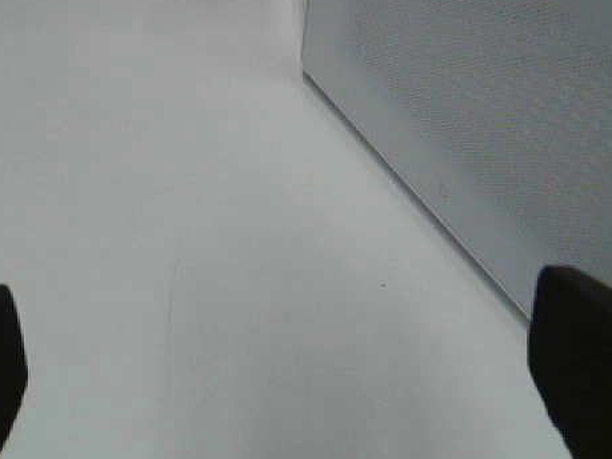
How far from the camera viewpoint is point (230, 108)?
51.5cm

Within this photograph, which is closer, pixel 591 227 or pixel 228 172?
pixel 591 227

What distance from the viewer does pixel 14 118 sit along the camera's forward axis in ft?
1.609

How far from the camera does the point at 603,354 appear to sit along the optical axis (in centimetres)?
10.3

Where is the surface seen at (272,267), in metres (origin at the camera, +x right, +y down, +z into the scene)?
(-0.022, 0.025, 0.428)

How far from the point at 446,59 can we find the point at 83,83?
295 mm

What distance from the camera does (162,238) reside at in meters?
0.435

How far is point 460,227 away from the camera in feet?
1.465

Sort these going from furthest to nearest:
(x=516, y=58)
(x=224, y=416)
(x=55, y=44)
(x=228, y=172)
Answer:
(x=55, y=44) > (x=228, y=172) > (x=224, y=416) > (x=516, y=58)

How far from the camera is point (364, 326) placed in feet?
1.340

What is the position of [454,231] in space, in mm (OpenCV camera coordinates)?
(100, 1, 454)

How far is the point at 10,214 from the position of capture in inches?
17.18

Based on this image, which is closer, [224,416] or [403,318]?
[224,416]

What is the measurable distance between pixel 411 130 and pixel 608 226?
15.0cm

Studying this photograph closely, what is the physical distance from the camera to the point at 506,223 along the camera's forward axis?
401mm

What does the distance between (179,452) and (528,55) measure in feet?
0.895

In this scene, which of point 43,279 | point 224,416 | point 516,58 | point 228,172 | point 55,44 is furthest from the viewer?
point 55,44

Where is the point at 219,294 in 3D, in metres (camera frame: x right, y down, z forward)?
(-0.054, 0.040, 0.413)

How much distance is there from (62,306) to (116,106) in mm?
180

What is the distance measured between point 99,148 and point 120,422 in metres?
0.208

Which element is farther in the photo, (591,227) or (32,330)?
(32,330)

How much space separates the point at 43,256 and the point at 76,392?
9.8cm

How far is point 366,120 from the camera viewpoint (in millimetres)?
490
